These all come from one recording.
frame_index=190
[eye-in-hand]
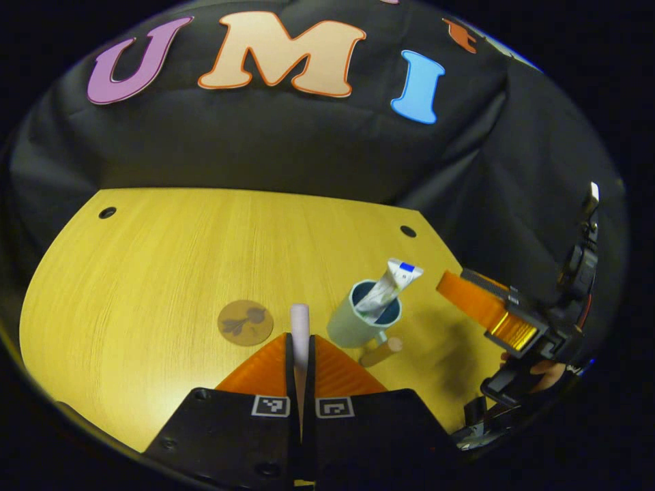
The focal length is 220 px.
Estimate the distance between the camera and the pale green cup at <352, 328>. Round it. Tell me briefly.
I'd say 28 cm.
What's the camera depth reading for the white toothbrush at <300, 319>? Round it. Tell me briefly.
About 13 cm from the camera.
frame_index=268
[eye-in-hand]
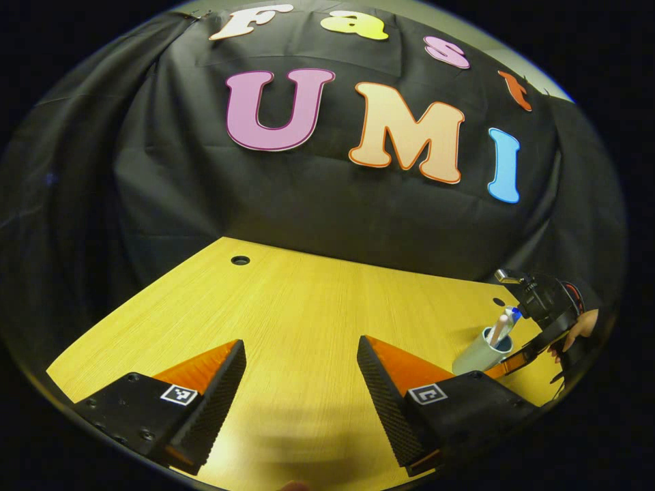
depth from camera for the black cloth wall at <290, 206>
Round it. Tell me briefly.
Looks like 65 cm.
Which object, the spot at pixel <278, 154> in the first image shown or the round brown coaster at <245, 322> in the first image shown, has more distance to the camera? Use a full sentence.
I think the spot at pixel <278, 154> in the first image shown.
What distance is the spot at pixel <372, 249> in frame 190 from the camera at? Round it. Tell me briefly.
Around 57 cm.
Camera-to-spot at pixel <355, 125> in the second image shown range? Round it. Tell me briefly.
Around 53 cm.
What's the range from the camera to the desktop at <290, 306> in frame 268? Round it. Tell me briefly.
About 46 cm.
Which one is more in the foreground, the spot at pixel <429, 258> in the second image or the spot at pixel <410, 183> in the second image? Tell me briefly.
Closer: the spot at pixel <410, 183> in the second image
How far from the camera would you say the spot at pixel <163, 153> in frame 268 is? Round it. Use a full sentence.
The camera is 53 cm from the spot at pixel <163, 153> in frame 268.
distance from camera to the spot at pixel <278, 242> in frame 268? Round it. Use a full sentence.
The spot at pixel <278, 242> in frame 268 sits about 72 cm away.
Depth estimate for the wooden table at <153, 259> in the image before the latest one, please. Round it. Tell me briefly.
33 cm or so.
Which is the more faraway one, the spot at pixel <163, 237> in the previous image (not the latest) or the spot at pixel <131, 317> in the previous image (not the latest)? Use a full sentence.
I think the spot at pixel <163, 237> in the previous image (not the latest).
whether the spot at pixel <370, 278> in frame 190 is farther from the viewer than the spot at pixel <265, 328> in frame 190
yep
